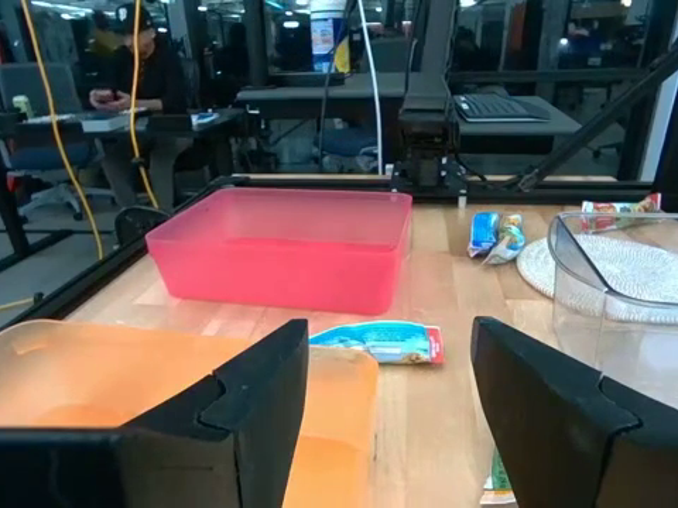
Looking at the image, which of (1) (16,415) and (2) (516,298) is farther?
(2) (516,298)

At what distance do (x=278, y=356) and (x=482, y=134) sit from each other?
3.351ft

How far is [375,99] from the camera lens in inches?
38.90

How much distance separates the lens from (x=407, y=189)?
29.88 inches

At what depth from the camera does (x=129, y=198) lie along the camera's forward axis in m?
2.165

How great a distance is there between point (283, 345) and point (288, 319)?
360 millimetres

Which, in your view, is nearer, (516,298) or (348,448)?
(348,448)

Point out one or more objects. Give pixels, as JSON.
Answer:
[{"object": "person", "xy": [125, 57]}]

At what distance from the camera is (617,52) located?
3278 millimetres

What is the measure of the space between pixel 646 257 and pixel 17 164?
315.1cm

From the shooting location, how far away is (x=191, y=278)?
1.538 feet

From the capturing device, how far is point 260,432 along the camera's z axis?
68mm

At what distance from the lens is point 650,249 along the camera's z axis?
19.06 inches

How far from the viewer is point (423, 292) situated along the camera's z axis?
47.7cm

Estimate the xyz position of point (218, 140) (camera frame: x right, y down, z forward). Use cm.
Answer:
(-58.6, -55.1, 223.4)

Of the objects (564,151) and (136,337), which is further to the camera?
(564,151)

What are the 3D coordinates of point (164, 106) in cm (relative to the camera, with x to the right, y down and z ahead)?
(-84.6, -71.5, 223.1)

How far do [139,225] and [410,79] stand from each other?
17.78 inches
